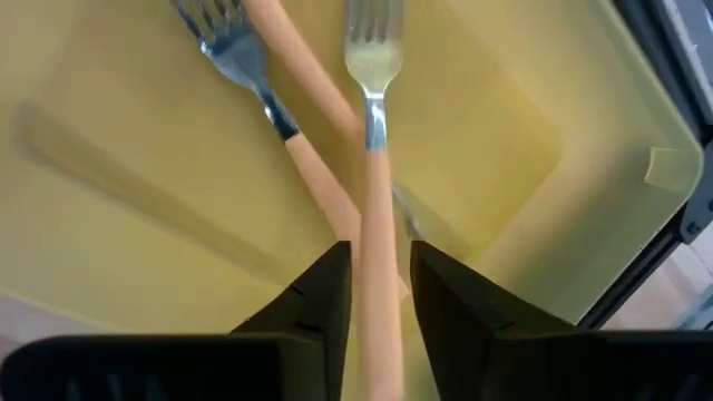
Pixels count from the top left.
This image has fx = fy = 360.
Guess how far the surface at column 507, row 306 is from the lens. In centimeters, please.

7

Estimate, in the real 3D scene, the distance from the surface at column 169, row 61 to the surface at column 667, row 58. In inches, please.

10

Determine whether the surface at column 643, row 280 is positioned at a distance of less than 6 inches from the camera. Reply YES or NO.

NO

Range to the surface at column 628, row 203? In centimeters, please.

20

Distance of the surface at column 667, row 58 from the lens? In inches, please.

8

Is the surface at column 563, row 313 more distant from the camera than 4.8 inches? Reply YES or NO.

YES

